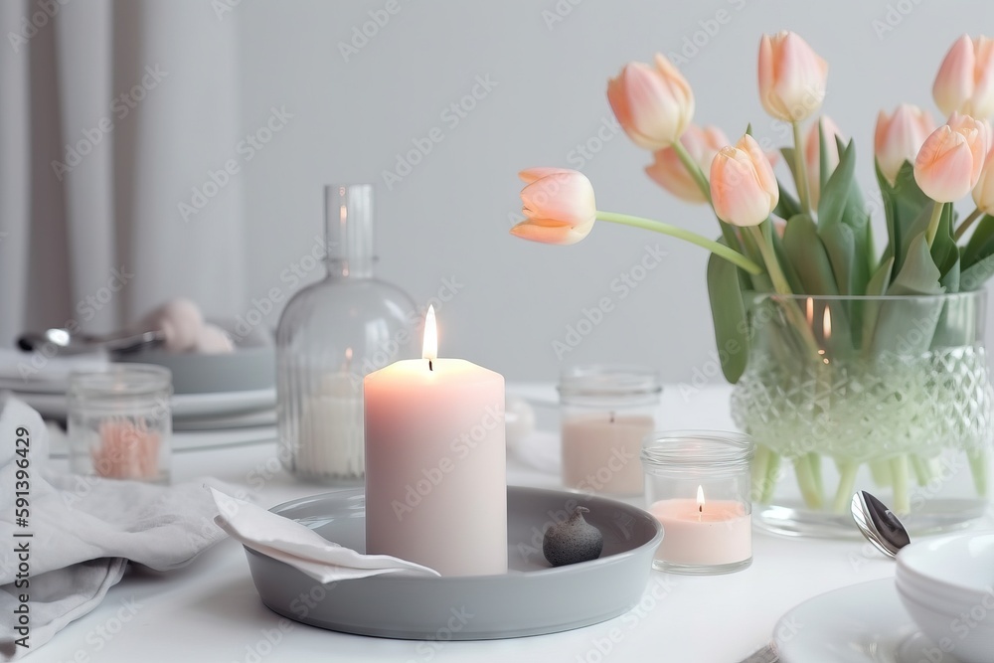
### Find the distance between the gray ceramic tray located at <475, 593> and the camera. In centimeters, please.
It's 79.0 cm away.

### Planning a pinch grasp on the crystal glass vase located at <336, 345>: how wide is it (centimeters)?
9.4 cm or so.

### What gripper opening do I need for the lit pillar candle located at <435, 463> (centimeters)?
Best guess: 7.2 cm.

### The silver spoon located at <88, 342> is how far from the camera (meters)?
That's 1.575 m.

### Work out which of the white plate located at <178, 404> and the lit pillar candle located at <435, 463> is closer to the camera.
The lit pillar candle is in front.

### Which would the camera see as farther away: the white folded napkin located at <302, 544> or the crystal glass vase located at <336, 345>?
The farther one is the crystal glass vase.

